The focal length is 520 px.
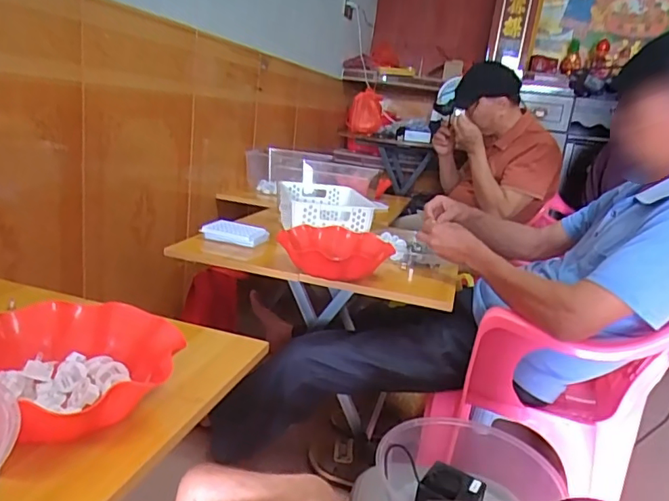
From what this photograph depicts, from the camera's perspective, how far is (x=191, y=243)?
115.8 cm

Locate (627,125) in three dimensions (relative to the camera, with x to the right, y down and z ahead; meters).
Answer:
(0.560, -0.239, 0.993)

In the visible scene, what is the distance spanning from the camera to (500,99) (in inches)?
70.09

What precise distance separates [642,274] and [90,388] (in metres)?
0.819

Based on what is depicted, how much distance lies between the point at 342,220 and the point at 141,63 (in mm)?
738

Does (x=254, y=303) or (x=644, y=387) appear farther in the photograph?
(x=254, y=303)

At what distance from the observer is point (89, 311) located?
2.035 feet

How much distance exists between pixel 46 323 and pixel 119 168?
931 millimetres

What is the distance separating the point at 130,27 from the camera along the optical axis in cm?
132.0

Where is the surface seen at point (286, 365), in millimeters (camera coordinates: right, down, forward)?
(-97, 232, 1046)

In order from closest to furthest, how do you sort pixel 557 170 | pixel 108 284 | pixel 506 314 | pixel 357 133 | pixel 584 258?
pixel 506 314 < pixel 584 258 < pixel 108 284 < pixel 557 170 < pixel 357 133

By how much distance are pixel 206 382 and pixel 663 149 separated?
0.973 m

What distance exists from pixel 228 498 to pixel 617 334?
0.927m

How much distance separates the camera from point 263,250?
1192mm

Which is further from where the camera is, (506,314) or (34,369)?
(506,314)

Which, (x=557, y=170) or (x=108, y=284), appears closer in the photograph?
(x=108, y=284)

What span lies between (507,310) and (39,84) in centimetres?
97.2

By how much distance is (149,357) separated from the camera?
591 mm

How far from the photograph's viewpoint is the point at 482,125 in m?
1.798

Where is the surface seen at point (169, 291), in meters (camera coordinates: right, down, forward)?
(-0.497, 0.123, 1.564)

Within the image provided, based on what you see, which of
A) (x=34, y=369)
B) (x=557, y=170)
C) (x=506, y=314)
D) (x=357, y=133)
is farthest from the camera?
(x=357, y=133)

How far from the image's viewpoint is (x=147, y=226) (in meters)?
1.400

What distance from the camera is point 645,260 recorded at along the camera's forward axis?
0.848m
